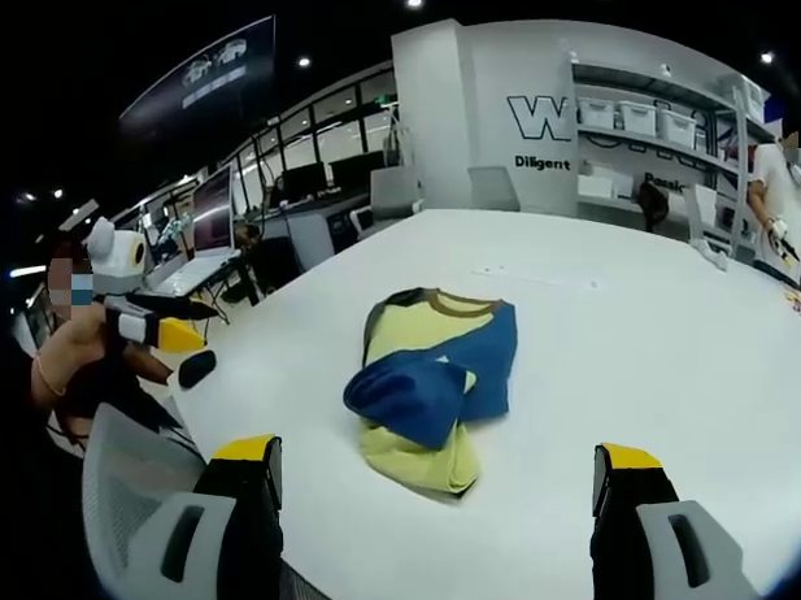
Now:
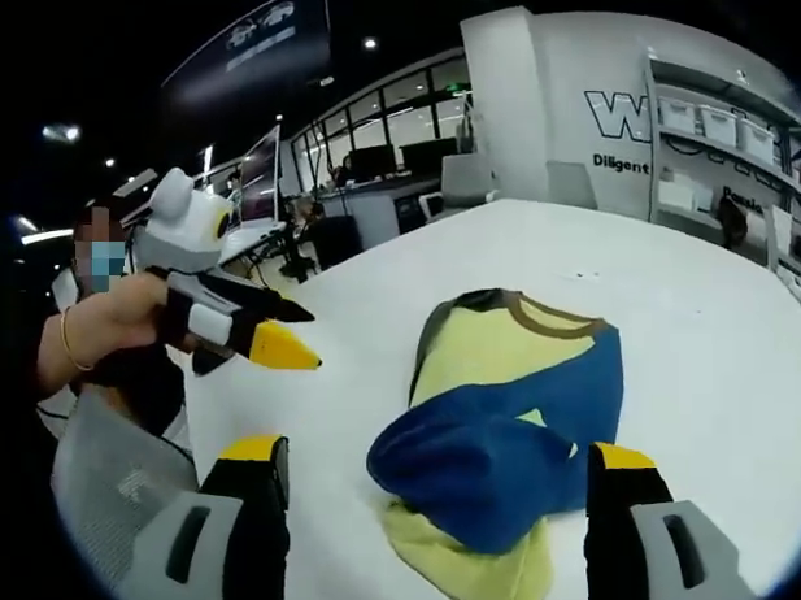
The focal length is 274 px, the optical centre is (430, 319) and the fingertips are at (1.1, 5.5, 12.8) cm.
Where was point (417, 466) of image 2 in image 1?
[374, 396]
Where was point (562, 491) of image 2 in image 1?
[471, 406]
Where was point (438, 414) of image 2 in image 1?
[384, 367]
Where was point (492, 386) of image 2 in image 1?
[419, 350]
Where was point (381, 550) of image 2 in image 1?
[358, 466]
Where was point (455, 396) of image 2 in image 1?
[394, 357]
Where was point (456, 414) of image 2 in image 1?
[395, 364]
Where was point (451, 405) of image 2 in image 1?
[392, 362]
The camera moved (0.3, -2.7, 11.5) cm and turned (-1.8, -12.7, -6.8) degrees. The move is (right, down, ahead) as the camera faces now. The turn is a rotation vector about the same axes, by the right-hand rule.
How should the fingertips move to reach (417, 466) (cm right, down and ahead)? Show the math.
Same point in image 1: (374, 396)
Lens distortion: too large to triangulate
Depth ~ 14.4 cm
Right of the camera ~ -0.8 cm
Down from the camera ~ 8.6 cm
Offset = (right, down, depth) - fingertips = (-0.8, 8.6, 14.4) - (1.1, 5.5, 12.8) = (-1.9, 3.1, 1.6) cm
Between the fingers? no
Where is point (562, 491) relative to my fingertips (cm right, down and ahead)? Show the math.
Same point in image 1: (471, 406)
Lens distortion: too large to triangulate
Depth ~ 13.7 cm
Right of the camera ~ 8.6 cm
Down from the camera ~ 11.1 cm
Offset = (right, down, depth) - fingertips = (8.6, 11.1, 13.7) - (1.1, 5.5, 12.8) = (7.5, 5.6, 0.9) cm
Between the fingers? no
